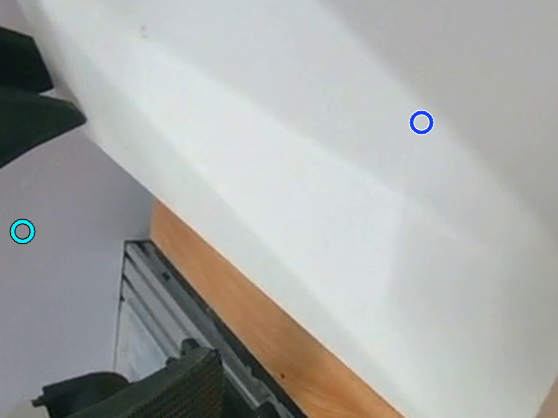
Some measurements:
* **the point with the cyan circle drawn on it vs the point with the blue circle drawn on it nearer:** the point with the blue circle drawn on it
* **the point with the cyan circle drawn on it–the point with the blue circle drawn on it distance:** 76.7 centimetres
